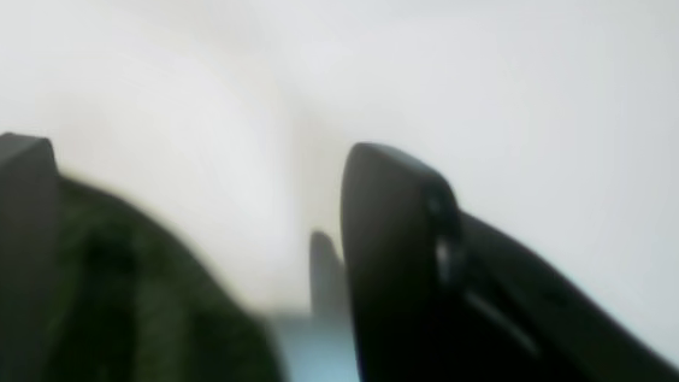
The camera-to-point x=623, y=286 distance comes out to 220 millimeters.
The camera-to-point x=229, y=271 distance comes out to 197 millimeters.
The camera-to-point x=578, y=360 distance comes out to 71 millimeters.
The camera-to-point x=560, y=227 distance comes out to 218 millimeters.
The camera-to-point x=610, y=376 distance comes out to 70 millimeters.
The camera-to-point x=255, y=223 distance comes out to 200 millimeters.
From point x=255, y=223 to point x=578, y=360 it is 138 millimeters.
